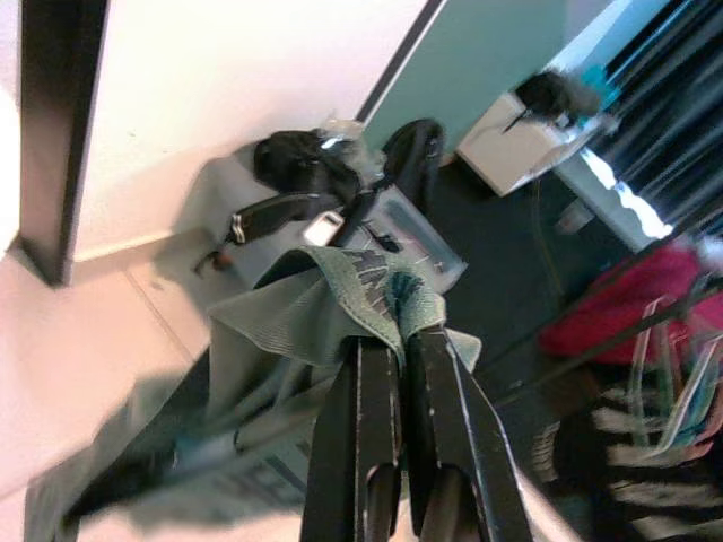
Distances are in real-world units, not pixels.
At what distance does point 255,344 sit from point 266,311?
1.2cm

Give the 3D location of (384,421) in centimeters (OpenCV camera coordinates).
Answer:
(0.3, 2.4, 7.1)

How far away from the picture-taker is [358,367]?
82 millimetres

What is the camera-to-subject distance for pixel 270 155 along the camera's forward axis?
956mm

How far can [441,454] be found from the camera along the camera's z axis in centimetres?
6.7

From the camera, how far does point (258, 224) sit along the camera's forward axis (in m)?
0.915

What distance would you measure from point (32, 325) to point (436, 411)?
1.044m

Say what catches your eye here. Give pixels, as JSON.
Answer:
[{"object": "grey-green cloth", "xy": [328, 306]}]

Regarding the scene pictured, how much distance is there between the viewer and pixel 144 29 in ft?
2.173

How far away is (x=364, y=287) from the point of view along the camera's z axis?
106 millimetres

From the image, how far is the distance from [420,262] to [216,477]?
0.992 meters

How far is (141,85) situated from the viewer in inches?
28.65

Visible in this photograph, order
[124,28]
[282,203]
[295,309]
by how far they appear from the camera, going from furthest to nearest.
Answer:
[282,203]
[124,28]
[295,309]

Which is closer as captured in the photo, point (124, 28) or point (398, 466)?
point (398, 466)

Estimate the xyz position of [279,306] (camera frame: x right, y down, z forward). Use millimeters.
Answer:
(-22, 10, 119)

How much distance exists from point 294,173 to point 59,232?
44.7cm

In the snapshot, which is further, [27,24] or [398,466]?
[27,24]

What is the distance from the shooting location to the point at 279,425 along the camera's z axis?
0.122 meters
